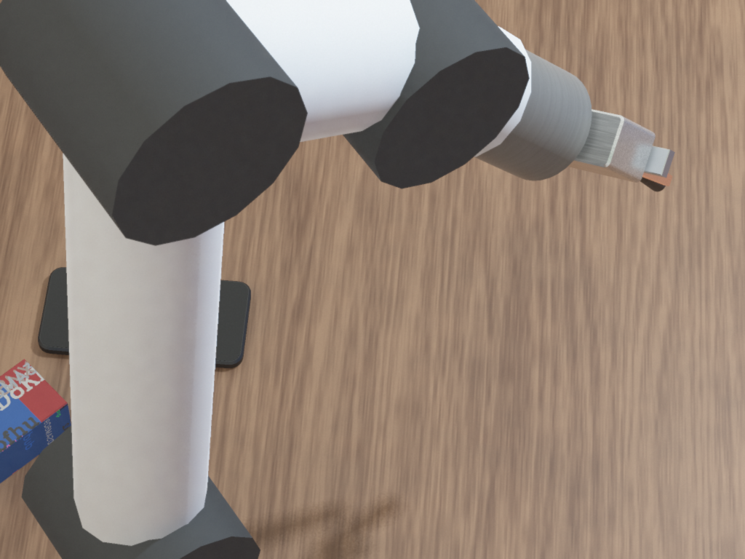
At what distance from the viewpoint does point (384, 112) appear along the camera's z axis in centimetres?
109.2

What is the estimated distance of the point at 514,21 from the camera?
1728mm

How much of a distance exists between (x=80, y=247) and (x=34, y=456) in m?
0.51

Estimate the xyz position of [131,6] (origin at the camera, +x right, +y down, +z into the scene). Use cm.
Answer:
(-10.0, -11.3, 91.8)

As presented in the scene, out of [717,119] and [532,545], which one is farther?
[717,119]

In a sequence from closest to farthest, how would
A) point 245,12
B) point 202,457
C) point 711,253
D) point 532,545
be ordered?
point 245,12
point 202,457
point 532,545
point 711,253

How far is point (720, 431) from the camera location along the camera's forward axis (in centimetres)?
153.3

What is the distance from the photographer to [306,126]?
3.371 ft

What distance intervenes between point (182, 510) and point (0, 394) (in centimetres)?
32.5

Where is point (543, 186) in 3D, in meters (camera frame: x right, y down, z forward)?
(0.126, -0.069, 1.642)

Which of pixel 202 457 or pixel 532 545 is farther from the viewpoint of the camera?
pixel 532 545

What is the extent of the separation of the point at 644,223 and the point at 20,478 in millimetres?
488

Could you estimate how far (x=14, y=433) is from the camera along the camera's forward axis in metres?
1.47

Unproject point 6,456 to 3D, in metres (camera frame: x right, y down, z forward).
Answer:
(-0.243, 0.118, 1.474)

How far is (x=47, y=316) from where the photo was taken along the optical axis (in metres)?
1.56

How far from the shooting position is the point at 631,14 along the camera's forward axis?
5.694 feet

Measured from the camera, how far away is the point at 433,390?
1.54m

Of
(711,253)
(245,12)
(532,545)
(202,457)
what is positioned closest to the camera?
(245,12)

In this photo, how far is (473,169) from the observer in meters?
1.65

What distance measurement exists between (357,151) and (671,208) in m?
0.55

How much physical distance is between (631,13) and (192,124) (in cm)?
88.8

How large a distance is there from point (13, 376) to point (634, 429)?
425 mm
